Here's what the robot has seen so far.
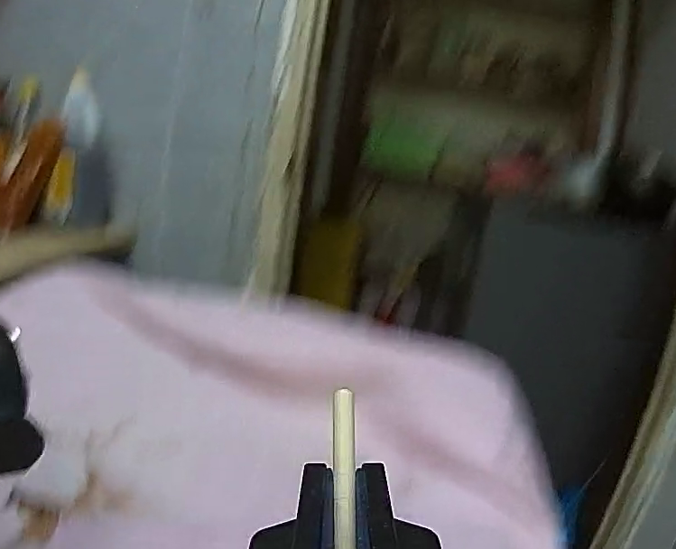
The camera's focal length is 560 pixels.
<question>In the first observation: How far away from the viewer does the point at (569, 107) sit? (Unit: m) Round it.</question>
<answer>2.0</answer>
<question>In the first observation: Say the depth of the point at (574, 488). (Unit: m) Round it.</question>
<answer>1.2</answer>
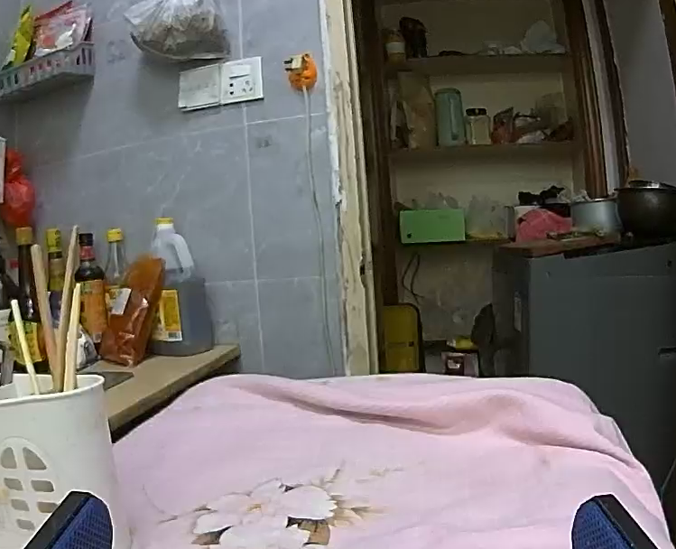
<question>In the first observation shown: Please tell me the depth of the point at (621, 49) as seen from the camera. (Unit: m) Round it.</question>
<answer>1.7</answer>
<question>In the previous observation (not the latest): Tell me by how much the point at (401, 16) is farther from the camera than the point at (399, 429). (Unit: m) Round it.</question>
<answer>1.6</answer>
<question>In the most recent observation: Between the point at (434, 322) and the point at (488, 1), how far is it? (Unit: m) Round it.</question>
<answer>1.4</answer>
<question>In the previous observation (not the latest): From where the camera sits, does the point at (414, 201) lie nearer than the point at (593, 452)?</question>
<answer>No</answer>
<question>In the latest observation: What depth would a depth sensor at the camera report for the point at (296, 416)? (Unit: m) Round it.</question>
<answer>0.6</answer>
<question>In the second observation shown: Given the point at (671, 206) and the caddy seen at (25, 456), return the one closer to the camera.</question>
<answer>caddy seen at (25, 456)</answer>
